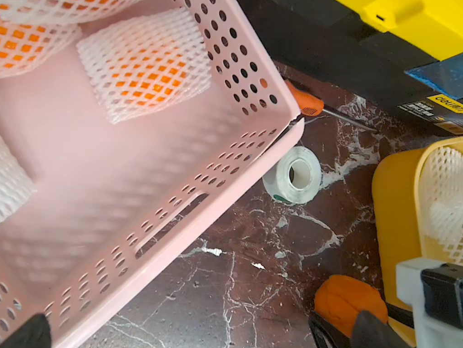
Is a small rightward camera yaw a good way to centre the pink basket at pixel x=106, y=223? Return JSON.
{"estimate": "no"}
To get the pink basket at pixel x=106, y=223 out of the picture by the shortest sideways route, do I slide it left or right? Return JSON.
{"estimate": "left"}
